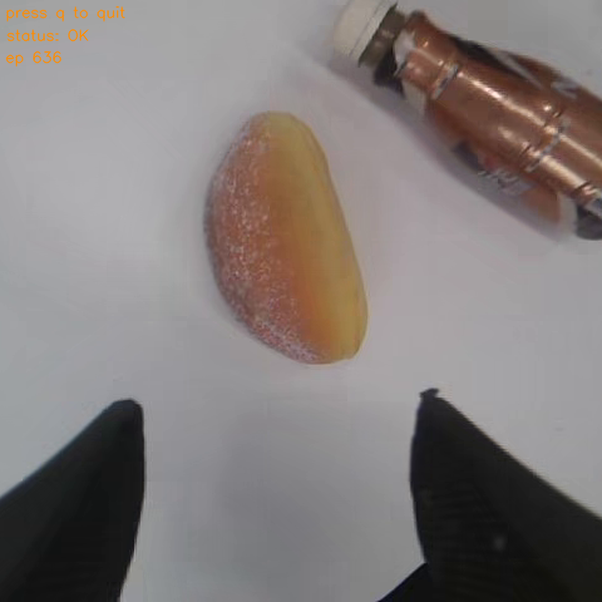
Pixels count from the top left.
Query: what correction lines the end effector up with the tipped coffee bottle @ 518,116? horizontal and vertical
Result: right: 4.2 inches, up: 1.7 inches
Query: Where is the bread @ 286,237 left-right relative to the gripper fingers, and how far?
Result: right: 0.2 inches
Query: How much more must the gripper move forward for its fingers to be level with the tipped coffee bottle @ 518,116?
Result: 7.1 inches
